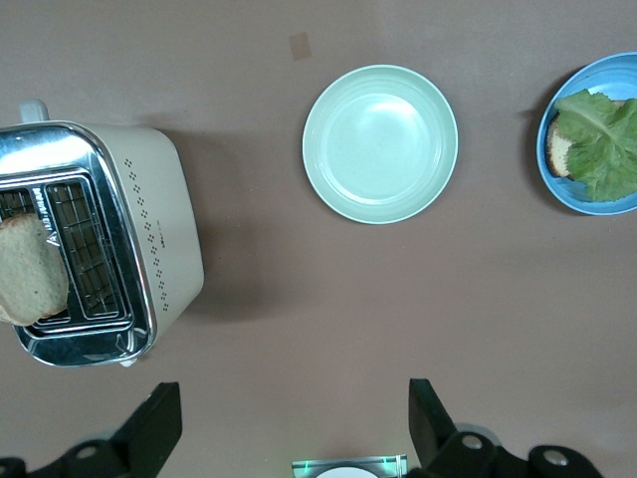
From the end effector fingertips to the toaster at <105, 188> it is 29 centimetres.
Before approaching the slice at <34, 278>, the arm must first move 27 centimetres to the left and 1 centimetre up.
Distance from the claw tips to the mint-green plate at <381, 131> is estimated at 41 centimetres.
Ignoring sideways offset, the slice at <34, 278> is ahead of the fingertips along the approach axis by 21 centimetres.
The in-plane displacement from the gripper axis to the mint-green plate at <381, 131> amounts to 9 centimetres to the right and 18 centimetres up.
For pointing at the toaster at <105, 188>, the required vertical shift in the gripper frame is up.
